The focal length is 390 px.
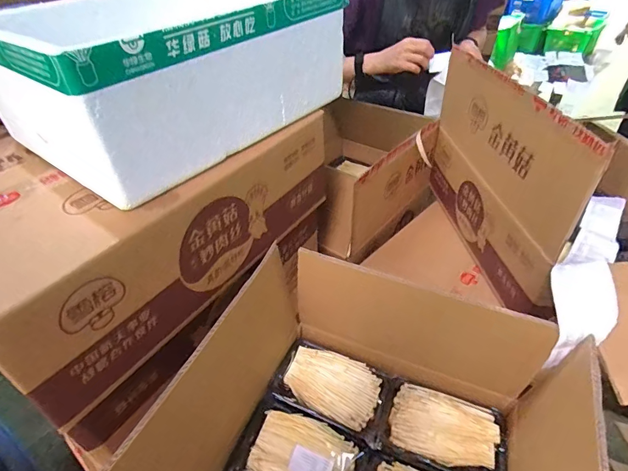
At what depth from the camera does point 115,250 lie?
36.8 centimetres

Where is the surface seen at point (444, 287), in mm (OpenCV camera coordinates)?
(276, 110, 833)

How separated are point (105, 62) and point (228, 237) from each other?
0.797ft

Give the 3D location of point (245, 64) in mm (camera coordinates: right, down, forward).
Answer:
(-82, -201, 453)

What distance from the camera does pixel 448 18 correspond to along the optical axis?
107.4cm

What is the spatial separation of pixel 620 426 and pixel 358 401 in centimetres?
96.6

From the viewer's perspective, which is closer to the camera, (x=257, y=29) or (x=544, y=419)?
(x=257, y=29)

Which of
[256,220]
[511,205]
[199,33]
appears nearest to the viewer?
[199,33]

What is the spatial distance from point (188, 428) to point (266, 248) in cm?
25.7

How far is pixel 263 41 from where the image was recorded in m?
0.46

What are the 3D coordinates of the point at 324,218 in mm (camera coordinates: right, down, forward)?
(20, -36, 813)

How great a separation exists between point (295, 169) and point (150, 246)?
0.851 feet

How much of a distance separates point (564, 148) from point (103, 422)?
27.41 inches

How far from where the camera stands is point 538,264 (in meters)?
0.62

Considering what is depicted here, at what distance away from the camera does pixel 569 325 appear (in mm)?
494

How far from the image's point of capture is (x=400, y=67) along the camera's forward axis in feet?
3.15

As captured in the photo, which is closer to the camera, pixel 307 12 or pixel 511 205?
pixel 307 12

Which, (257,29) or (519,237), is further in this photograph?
(519,237)

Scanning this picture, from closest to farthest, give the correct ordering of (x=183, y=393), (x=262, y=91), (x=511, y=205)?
(x=183, y=393) → (x=262, y=91) → (x=511, y=205)

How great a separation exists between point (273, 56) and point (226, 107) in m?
0.09

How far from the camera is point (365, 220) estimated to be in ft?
2.78

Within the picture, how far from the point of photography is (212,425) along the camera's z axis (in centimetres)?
51.1

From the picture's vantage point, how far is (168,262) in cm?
43.1
